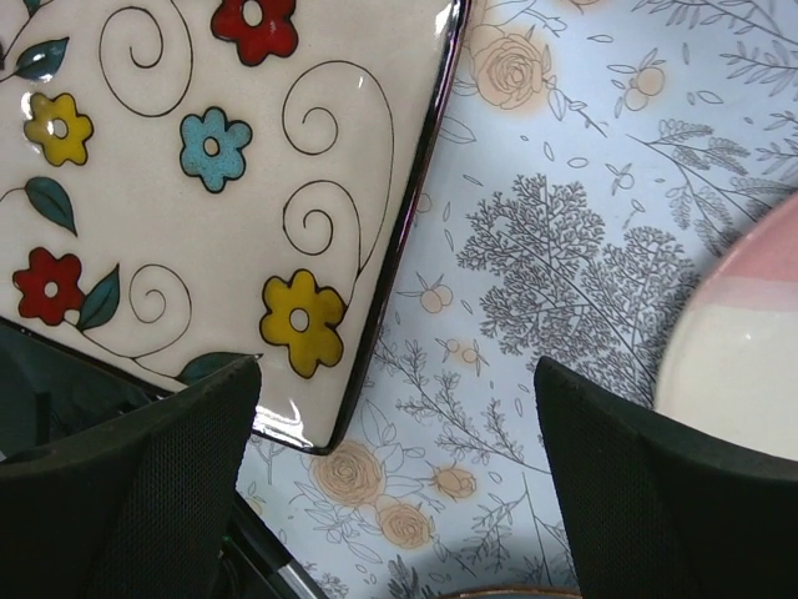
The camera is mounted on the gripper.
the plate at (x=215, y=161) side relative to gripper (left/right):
Left.
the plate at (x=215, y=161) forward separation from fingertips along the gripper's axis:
10.6 centimeters.
